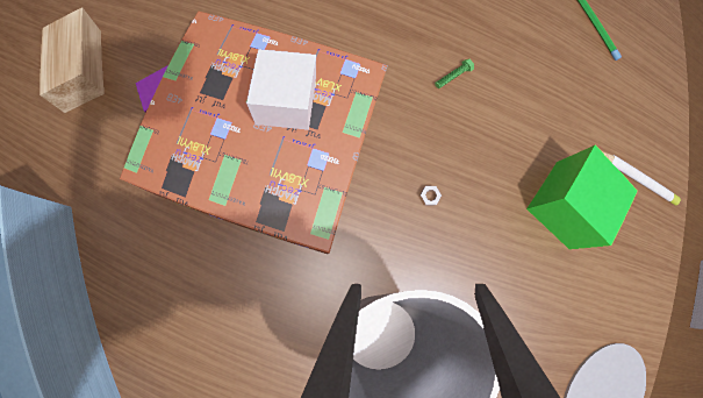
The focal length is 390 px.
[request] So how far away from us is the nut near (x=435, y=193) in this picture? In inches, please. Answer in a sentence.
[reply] The camera is separated from the nut near (x=435, y=193) by 10.5 inches.
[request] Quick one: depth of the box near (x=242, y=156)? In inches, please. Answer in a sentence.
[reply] From where the picture was taken, the box near (x=242, y=156) is about 8.2 inches away.
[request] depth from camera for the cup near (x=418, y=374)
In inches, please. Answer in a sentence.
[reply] The estimated depth of the cup near (x=418, y=374) from the camera is 8.6 inches.
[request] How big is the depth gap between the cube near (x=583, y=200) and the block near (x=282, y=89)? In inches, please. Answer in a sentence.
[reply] The cube near (x=583, y=200) sits deeper in the scene than the block near (x=282, y=89), by 1.6 inches.
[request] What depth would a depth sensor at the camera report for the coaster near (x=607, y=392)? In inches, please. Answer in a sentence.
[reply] The distance between the lens and the coaster near (x=607, y=392) is 9.9 inches.
